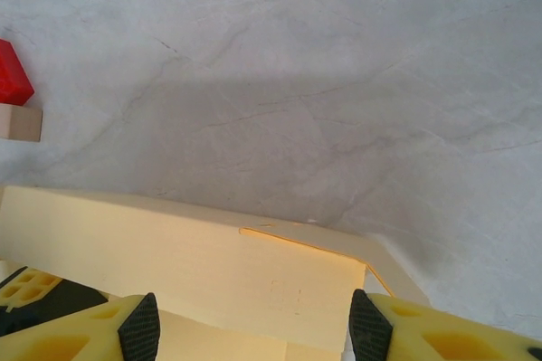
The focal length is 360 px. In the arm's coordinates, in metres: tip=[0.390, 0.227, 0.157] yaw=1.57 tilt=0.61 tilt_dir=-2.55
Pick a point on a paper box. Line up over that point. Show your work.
Paper box: at (190, 269)
Going straight down, the gripper lands at: (294, 276)
Error right in the picture ≈ -0.045 m
Error up in the picture ≈ 0.000 m
Picture right, in the arm's axes = (cos(yaw), sin(yaw)) = (cos(1.57), sin(1.57)) = (0.001, 1.000)
Picture up, in the arm's axes = (-sin(yaw), cos(yaw)) = (-1.000, 0.001)
Move = error right * picture right + error up * picture up = -0.045 * (0.001, 1.000) + 0.000 * (-1.000, 0.001) = (0.000, -0.045) m
New position = tip + move = (0.390, 0.227) + (0.000, -0.045) = (0.390, 0.182) m
Distance to move = sqrt(0.000^2 + (-0.045)^2) = 0.045 m
Lined up to begin with (within 0.02 m)? 0.045 >= 0.02, so no
